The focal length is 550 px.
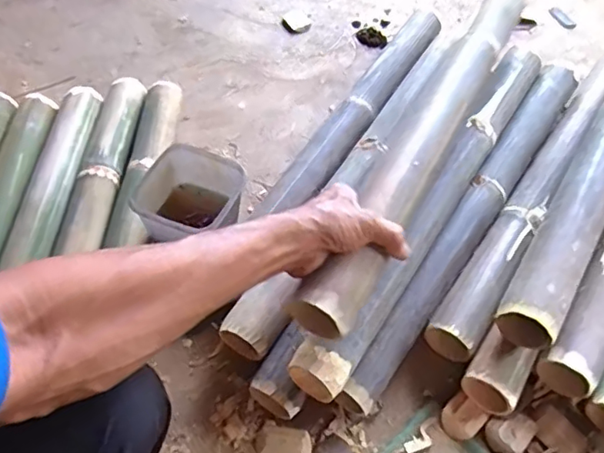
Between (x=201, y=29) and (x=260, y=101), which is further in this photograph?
(x=201, y=29)

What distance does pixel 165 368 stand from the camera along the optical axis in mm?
669

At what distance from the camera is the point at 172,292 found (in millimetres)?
381

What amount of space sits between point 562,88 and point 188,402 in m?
0.723

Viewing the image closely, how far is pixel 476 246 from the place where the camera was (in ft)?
2.406

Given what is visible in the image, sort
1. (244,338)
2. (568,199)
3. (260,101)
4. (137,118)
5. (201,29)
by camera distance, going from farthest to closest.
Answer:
(201,29), (260,101), (137,118), (568,199), (244,338)

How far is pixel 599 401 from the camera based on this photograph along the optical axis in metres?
0.620

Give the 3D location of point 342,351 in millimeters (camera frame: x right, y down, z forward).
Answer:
(41, 127, 571)

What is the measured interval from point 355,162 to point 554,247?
280 mm

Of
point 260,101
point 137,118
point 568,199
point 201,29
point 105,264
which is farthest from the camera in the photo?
point 201,29

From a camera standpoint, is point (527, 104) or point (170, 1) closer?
point (527, 104)

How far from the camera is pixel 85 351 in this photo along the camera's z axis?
0.335 metres

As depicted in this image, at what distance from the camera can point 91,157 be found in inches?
29.53

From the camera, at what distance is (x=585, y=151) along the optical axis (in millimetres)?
757

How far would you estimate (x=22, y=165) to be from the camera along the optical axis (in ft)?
2.460

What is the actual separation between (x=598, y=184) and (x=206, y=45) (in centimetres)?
67.3

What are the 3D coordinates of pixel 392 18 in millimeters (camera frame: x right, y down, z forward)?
(177, -406, 1058)

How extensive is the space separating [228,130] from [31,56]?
0.367 metres

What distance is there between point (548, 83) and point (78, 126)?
2.361ft

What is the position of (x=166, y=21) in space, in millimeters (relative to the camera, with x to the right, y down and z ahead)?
(-250, -379, 999)

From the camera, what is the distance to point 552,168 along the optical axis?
2.598ft

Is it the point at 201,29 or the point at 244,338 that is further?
the point at 201,29

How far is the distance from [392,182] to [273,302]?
0.630 feet
